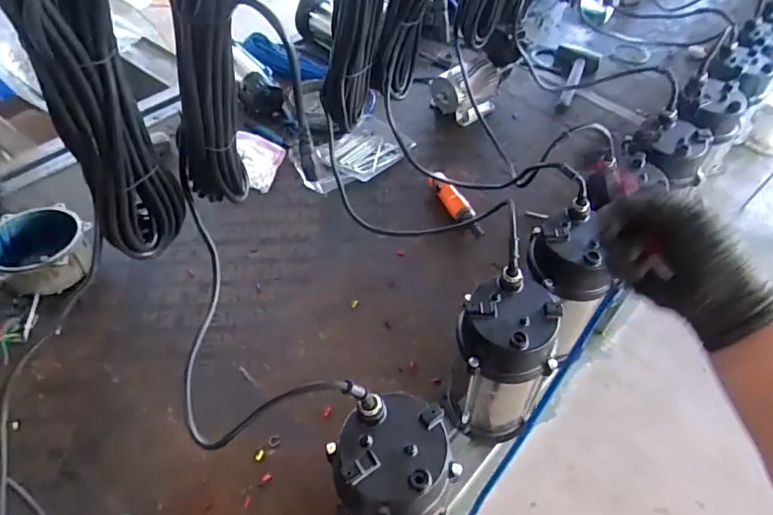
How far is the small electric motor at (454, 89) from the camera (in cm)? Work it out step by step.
Edge pixels: (437, 110), (500, 72)
True size across the view ≈ 17.5 cm
Size in pixels = sqrt((500 - 437)^2 + (110 - 72)^2) = 74 px
Focal length ≈ 520 px
Depth = focal length * true size / size in pixels = 520 * 17.5 / 74 = 123.0 cm
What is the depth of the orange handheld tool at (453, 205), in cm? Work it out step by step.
Edge pixels: (436, 180), (481, 236)
True size across the view ≈ 14.4 cm
Size in pixels = sqrt((481 - 436)^2 + (236 - 180)^2) = 72 px
Depth = focal length * true size / size in pixels = 520 * 14.4 / 72 = 104.0 cm
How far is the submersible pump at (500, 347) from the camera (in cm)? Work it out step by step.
Edge pixels: (501, 273), (483, 440)
True size across the view ≈ 23.0 cm
Size in pixels = sqrt((501 - 483)^2 + (440 - 273)^2) = 168 px
Depth = focal length * true size / size in pixels = 520 * 23.0 / 168 = 71.2 cm
